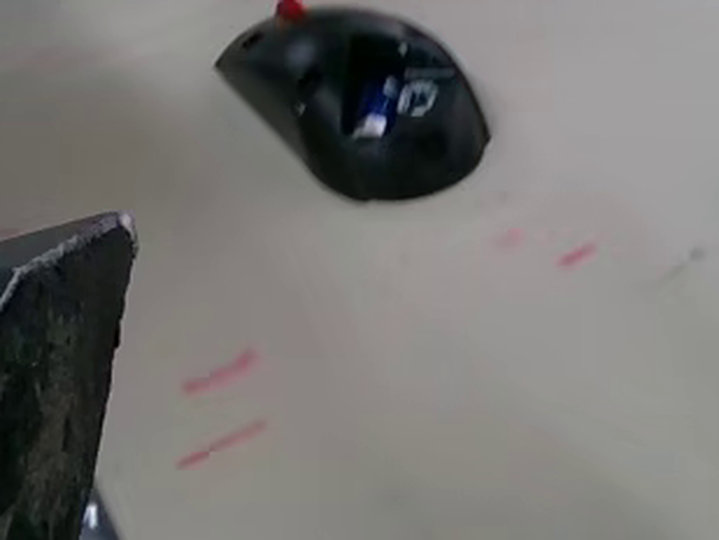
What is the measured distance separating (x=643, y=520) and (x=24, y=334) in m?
0.151

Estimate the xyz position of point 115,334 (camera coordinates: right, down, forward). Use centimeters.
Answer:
(-2.6, 0.7, 9.8)

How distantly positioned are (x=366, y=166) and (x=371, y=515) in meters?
0.110

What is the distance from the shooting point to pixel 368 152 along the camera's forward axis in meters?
0.269

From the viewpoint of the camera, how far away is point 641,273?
0.241m

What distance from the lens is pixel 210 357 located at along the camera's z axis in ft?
0.772

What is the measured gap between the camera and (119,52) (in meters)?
0.356

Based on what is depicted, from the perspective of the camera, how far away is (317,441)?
8.40 inches

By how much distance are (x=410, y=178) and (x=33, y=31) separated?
0.663ft

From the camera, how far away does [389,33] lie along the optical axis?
291 millimetres

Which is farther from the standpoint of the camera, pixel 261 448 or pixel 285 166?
pixel 285 166

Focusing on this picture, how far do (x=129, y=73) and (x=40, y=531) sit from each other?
11.51 inches

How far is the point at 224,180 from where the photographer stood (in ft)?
0.958

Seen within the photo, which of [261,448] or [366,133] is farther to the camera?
[366,133]

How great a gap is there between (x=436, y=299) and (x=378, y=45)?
0.093 m

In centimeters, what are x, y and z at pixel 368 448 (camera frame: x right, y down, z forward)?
(0.2, 4.0, 21.0)

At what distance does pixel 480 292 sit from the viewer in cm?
24.2

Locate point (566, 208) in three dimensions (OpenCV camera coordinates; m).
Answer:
(0.060, -0.018, 0.262)

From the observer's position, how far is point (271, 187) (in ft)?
0.938

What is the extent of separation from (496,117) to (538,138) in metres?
0.018

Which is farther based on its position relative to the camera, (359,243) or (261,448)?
(359,243)
